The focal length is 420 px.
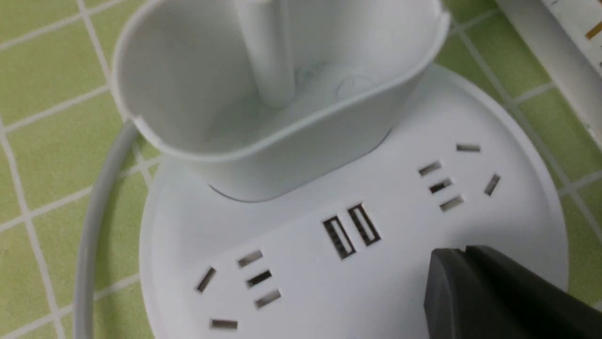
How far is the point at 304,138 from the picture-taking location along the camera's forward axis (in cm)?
10.1

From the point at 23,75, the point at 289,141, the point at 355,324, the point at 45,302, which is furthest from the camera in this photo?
the point at 23,75

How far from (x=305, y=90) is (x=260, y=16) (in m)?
0.045

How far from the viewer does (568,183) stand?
6.32 inches

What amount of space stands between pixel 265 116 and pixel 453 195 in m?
0.065

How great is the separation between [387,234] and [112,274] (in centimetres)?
10.2

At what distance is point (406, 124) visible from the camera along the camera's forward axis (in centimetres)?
13.8

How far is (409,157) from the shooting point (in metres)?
0.135

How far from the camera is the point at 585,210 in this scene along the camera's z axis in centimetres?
15.8

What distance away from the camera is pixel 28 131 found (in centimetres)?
17.4

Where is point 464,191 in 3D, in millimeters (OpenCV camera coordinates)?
(50, 5, 132)

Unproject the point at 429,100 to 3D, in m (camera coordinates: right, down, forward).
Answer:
(0.042, -0.025, 0.140)

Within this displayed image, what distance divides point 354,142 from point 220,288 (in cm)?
5.8

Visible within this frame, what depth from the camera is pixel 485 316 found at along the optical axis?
0.089 metres

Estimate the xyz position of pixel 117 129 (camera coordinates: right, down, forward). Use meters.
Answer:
(-0.075, -0.018, 0.172)

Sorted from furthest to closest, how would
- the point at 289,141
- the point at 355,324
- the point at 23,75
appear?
1. the point at 23,75
2. the point at 355,324
3. the point at 289,141

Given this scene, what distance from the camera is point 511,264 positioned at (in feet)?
0.359

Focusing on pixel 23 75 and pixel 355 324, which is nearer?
pixel 355 324

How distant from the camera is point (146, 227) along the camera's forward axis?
0.449ft

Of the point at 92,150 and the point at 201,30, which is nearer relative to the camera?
the point at 201,30

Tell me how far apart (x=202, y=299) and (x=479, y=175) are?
9.3 cm

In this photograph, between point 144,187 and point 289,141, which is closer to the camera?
point 289,141

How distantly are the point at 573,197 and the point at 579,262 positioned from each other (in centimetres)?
2.4
